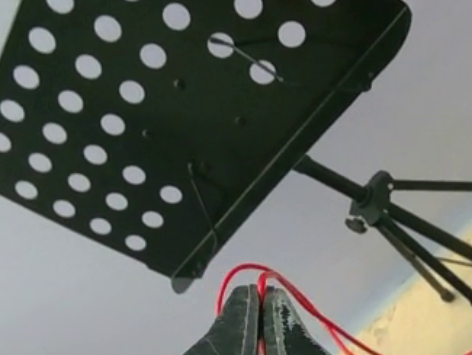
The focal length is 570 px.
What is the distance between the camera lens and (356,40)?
0.475m

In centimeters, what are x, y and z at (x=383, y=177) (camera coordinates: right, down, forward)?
(16.5, 0.1, 63.3)

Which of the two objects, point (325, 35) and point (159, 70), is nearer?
point (325, 35)

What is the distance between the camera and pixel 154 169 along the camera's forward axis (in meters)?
0.583

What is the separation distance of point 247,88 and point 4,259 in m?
0.636

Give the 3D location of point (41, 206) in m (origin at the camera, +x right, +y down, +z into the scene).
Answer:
(-0.210, 0.032, 0.628)

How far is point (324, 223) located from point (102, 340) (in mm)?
484

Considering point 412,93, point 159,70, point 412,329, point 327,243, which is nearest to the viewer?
point 159,70

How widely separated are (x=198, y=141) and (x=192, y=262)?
0.512 feet

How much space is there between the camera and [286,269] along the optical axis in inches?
39.34

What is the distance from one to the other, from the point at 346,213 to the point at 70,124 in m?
0.514

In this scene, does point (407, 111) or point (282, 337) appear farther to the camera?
point (407, 111)

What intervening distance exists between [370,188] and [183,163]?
0.211 meters

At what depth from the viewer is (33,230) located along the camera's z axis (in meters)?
0.931

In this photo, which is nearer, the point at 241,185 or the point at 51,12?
the point at 51,12

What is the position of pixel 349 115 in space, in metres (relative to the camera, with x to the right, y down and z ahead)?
(0.165, -0.088, 0.833)

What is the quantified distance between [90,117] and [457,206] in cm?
62.3

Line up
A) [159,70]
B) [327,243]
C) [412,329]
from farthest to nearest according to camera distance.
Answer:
[327,243]
[412,329]
[159,70]

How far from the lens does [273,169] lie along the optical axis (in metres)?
0.555

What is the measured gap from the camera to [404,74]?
799 mm

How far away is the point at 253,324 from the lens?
0.111 metres

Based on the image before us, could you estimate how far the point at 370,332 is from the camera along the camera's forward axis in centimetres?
99.7

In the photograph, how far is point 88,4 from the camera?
48.6cm
